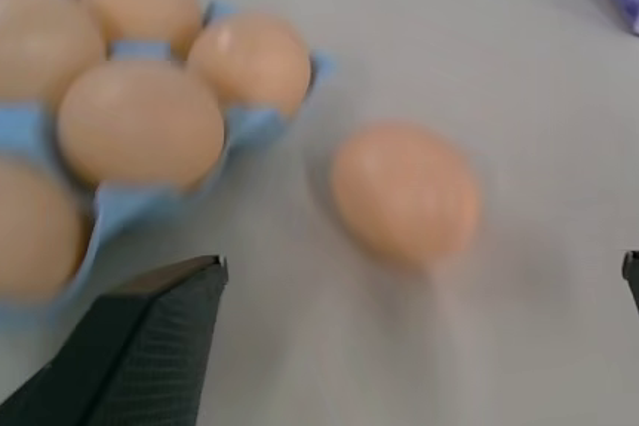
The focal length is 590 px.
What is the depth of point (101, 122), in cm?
16.1
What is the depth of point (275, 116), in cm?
19.3
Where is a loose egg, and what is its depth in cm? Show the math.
Position in the image: (405, 190)
Endpoints: (337, 152), (473, 234)
Apparent size = sqrt((473 - 337)^2 + (234 - 152)^2) = 159 px
Actual size ≈ 4.8 cm
Depth = focal length * actual size / apparent size = 590 * 4.8 / 159 = 17.8 cm
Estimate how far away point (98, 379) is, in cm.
6.2
